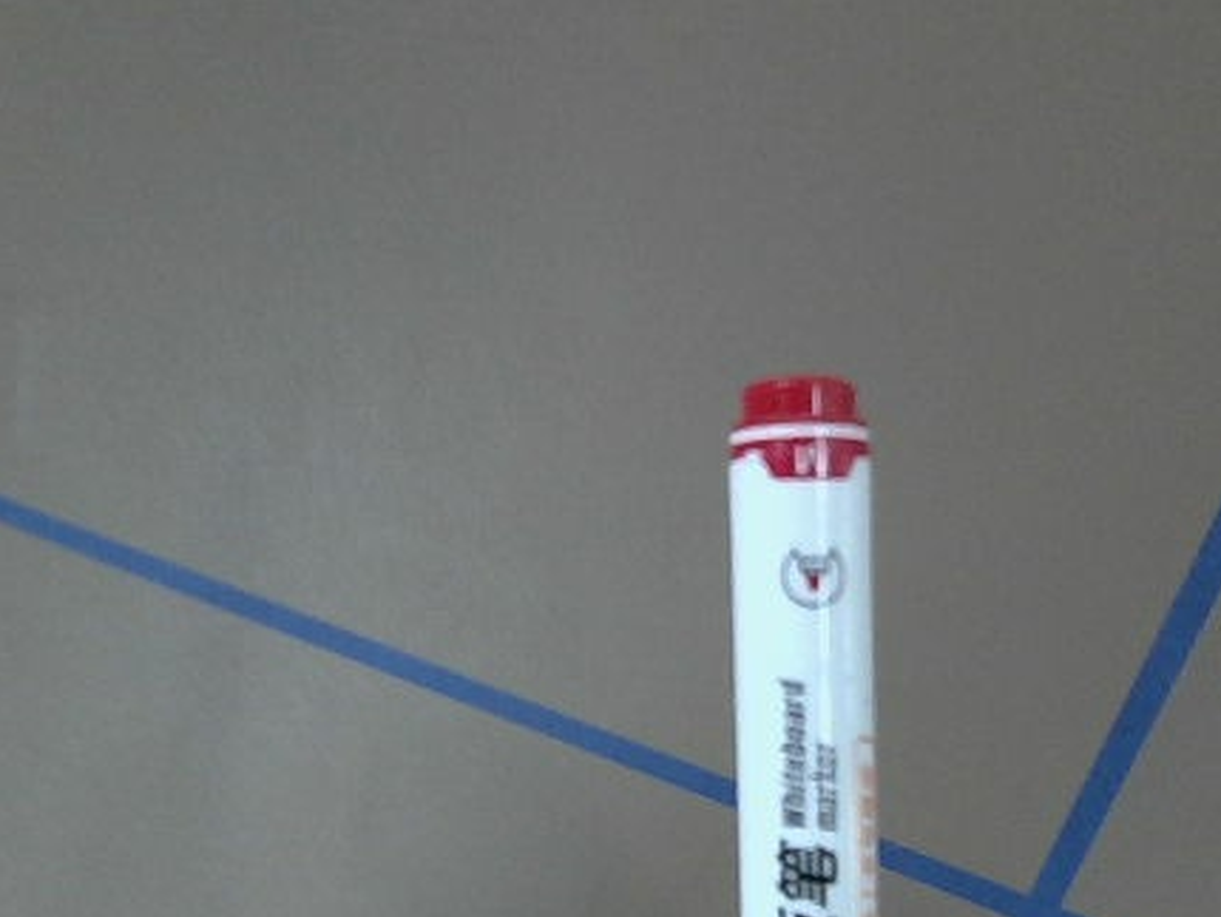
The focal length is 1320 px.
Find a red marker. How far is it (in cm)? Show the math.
Pixel: (799, 475)
Edges: (740, 846), (876, 843)
Size in the image = sqrt((876 - 740)^2 + (846 - 843)^2) = 136 px
Physical size: about 1.4 cm
Distance from the camera = focal length * physical size / size in the image = 1320 * 1.4 / 136 = 13.6 cm
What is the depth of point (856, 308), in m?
0.36
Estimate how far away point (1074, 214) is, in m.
0.33
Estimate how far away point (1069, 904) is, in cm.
40.7
